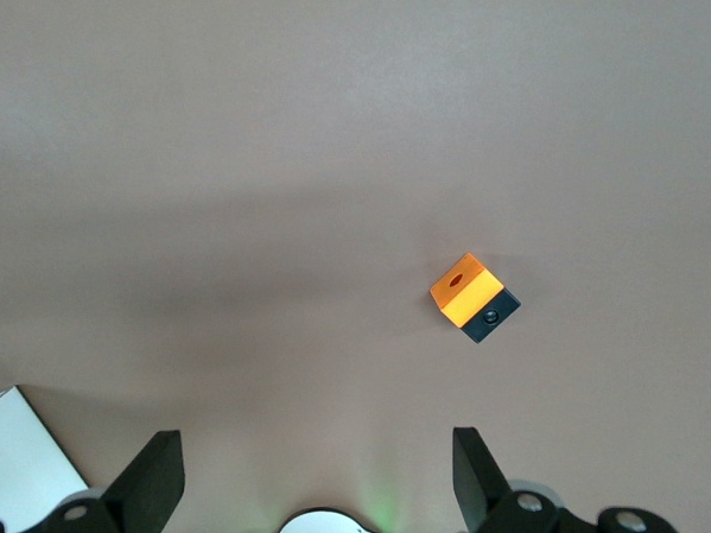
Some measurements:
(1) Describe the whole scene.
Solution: A small orange and black block sits on a plain, greyish-beige surface with soft shadows across it. Two dark gripper fingers reach in from the bottom edge, with a white rounded shape between them. A flat white object is partly visible at the lower left.
(2) What is the depth value of the spot at <210, 179>?
Solution: about 0.558 m
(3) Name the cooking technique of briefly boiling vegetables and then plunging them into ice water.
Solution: Blanching
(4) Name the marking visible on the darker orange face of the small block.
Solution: A dark reddish oval spot
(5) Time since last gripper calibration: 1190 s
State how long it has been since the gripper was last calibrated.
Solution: 1190 s
(6) Find the depth of the orange cube at <474, 294>.
Solution: about 0.530 m
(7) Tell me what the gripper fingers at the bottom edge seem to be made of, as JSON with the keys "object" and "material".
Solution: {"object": "gripper fingers", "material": "black plastic or coated metal"}
